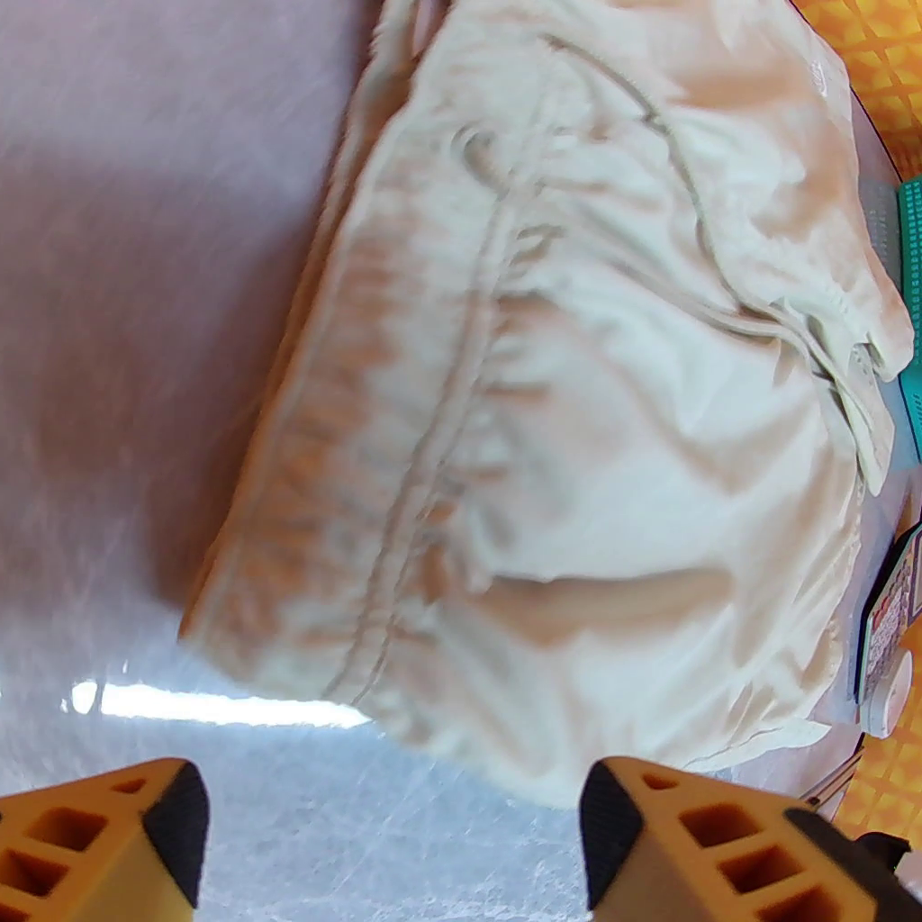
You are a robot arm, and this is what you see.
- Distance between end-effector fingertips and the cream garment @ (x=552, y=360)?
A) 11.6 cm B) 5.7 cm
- A)
